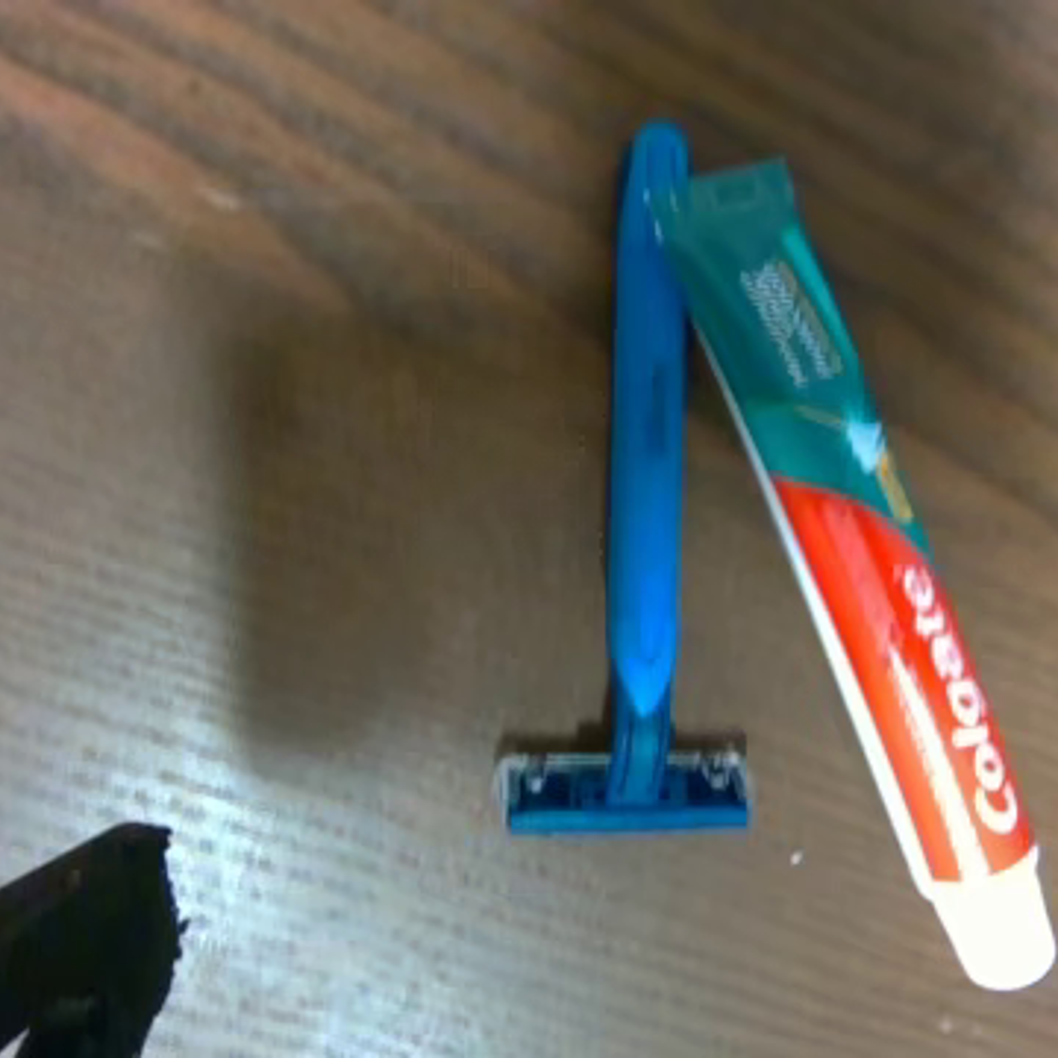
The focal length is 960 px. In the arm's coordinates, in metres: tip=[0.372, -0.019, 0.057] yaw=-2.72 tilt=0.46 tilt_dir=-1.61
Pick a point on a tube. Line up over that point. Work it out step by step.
Tube: pixel (739, 251)
Spot straight below the gripper: (521, 709)
Offset right in the picture: about 0.033 m
Offset up in the picture: about 0.075 m
Picture right, in the arm's axes = (cos(yaw), sin(yaw)) = (cos(-2.72), sin(-2.72)) = (-0.912, -0.409)
Picture up, in the arm's axes = (-sin(yaw), cos(yaw)) = (0.409, -0.912)
Move = offset right * picture right + offset up * picture up = 0.033 * (-0.912, -0.409) + 0.075 * (0.409, -0.912) = (0.001, -0.082) m
Target = tip + move = (0.372, -0.019) + (0.001, -0.082) = (0.373, -0.101) m
Distance to move = sqrt(0.001^2 + (-0.082)^2) = 0.082 m
Lined up already (within 0.02 m)? 0.082 >= 0.02, so no
